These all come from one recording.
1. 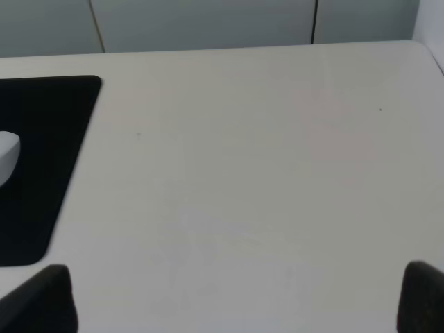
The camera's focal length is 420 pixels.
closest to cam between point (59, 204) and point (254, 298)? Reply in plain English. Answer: The closer one is point (254, 298).
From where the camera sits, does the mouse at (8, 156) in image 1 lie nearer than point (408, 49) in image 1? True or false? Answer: True
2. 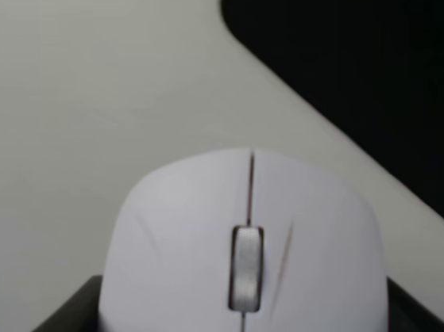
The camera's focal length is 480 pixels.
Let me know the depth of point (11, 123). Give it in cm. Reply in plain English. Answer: It's about 20.3 cm away.
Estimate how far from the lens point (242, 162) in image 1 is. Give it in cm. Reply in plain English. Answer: Approximately 49.4 cm.
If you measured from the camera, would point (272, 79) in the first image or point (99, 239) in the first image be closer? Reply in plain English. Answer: That would be point (99, 239) in the first image.
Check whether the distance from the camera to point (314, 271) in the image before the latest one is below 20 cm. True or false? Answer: False
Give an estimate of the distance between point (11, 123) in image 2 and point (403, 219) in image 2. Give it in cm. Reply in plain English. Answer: Close to 17.0 cm.
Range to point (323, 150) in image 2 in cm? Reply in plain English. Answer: The depth is 20.3 cm.
